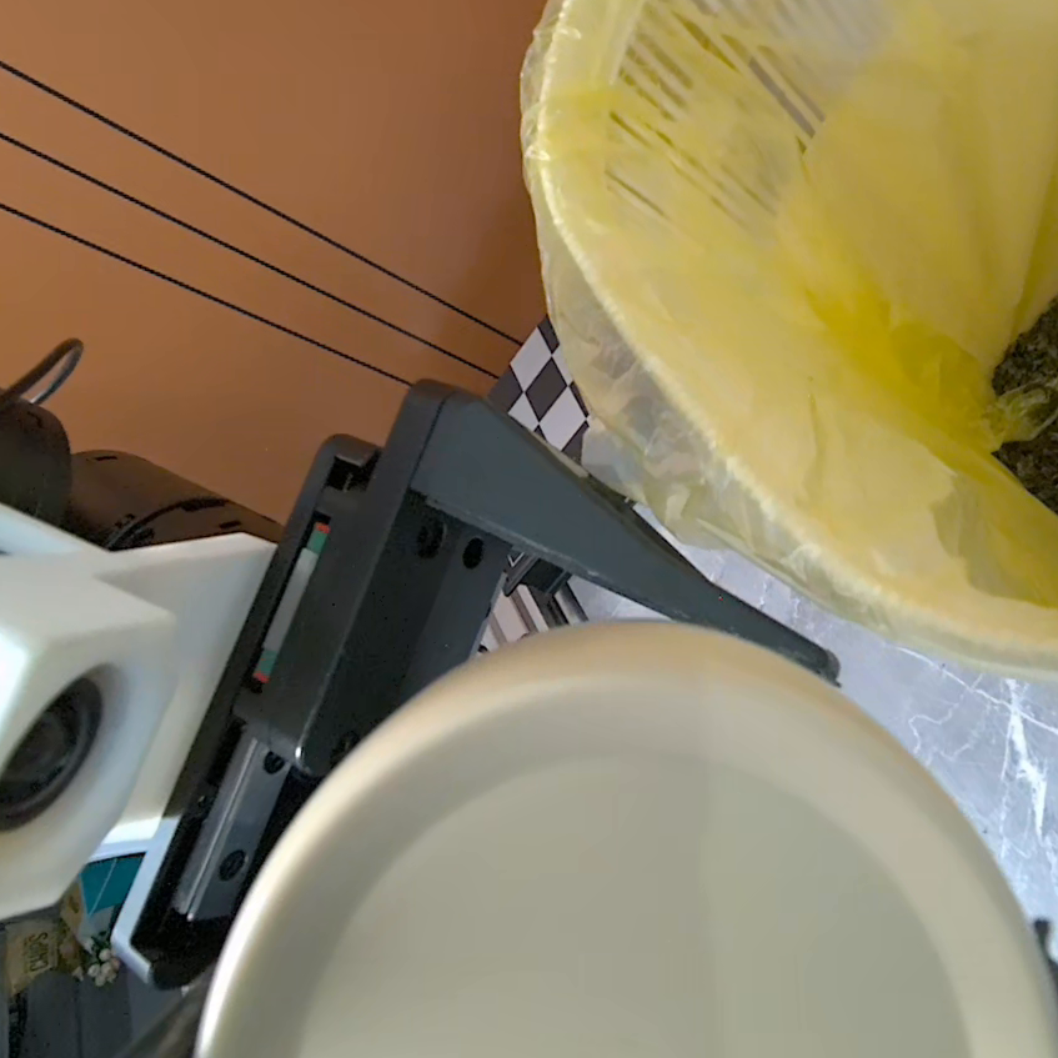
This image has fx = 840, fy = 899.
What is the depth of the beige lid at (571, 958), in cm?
7.3
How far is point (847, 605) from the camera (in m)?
0.135
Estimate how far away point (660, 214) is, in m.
0.247
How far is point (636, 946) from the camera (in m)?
0.073
